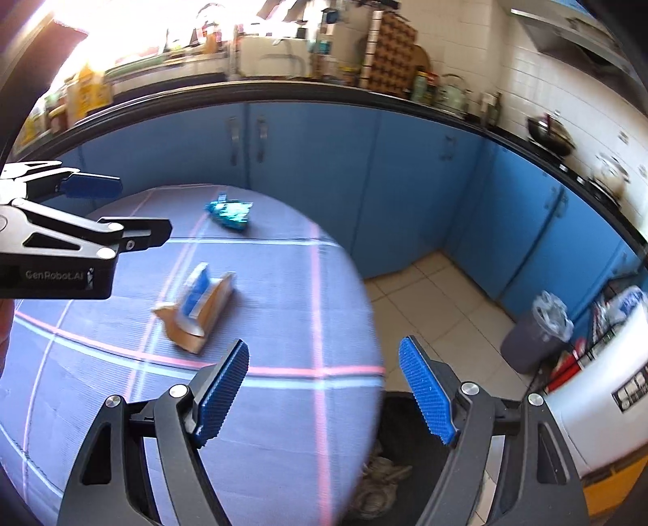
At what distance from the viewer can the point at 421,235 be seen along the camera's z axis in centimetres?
111.0

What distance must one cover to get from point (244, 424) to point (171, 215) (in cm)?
31.7

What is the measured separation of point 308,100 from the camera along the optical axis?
479 millimetres

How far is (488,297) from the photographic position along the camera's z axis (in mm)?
1160

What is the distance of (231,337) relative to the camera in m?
0.200

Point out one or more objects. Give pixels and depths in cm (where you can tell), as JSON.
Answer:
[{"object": "crumpled blue foil wrapper", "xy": [229, 212], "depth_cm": 30.0}, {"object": "round table", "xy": [284, 445], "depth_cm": 14.2}, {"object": "black bin", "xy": [409, 436], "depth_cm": 29.4}, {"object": "bag liner", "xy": [554, 315]}, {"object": "white-and-blue pack", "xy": [194, 295], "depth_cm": 19.7}]

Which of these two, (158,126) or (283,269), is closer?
(283,269)

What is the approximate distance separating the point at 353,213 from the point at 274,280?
0.612 m

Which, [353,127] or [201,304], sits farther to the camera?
[353,127]

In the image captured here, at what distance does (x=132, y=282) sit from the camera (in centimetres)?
22.4

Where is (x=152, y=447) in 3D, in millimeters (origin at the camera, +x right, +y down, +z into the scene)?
(-127, 128, 117)

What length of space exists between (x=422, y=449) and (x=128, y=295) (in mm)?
432

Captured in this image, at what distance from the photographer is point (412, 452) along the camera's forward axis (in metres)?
0.299

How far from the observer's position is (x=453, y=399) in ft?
0.229

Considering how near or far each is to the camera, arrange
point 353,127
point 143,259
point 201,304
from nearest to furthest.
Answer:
point 201,304
point 143,259
point 353,127

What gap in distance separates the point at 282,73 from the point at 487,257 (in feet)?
4.193

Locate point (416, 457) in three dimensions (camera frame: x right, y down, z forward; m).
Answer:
(0.144, 0.285, 0.293)

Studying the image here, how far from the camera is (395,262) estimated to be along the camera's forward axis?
45.03 inches
